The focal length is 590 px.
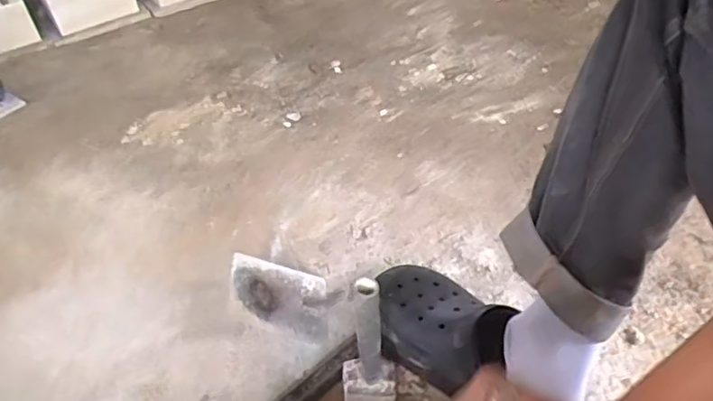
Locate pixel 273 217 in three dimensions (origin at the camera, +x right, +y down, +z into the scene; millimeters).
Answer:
(-127, 25, 890)

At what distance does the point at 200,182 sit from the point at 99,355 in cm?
32.4

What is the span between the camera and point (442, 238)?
0.859 m

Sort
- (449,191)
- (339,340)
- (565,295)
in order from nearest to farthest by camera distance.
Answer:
(565,295)
(339,340)
(449,191)

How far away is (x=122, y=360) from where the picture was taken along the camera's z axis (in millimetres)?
730

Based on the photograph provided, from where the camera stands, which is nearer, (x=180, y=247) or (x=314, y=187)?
(x=180, y=247)

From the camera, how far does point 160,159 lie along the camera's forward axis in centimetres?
102.3

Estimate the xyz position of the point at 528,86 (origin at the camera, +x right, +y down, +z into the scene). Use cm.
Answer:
(35.2, -23.4, 120.2)

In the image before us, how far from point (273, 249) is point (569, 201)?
1.455 feet

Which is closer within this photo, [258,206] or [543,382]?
[543,382]

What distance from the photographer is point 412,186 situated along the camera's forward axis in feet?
3.101

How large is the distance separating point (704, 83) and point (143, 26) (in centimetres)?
130.8

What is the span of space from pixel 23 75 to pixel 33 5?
0.292 meters

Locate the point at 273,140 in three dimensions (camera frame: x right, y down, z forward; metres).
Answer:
(-0.151, -0.110, 1.073)

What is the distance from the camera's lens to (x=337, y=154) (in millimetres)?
1027

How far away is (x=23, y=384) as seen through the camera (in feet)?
2.395

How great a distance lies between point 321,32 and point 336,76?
18.1cm

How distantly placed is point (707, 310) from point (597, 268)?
328 millimetres

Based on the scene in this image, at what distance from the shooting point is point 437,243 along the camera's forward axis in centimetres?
85.2

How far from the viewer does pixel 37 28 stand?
1370mm

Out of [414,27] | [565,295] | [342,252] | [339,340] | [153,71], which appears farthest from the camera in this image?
[414,27]

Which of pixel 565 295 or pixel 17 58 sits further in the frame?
pixel 17 58

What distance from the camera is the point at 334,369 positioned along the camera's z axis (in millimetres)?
686
